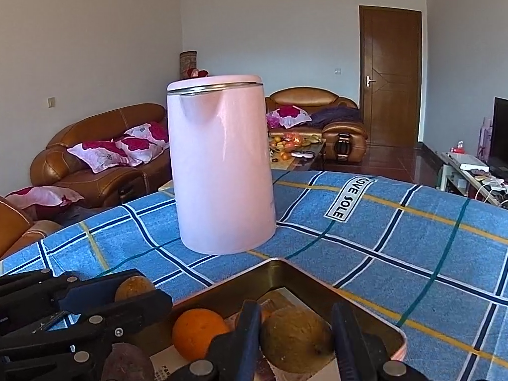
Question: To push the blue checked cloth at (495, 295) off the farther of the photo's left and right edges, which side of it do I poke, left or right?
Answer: right

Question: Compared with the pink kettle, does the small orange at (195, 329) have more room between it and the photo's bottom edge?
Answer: no

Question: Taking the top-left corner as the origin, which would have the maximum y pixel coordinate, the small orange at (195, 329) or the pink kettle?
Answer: the small orange

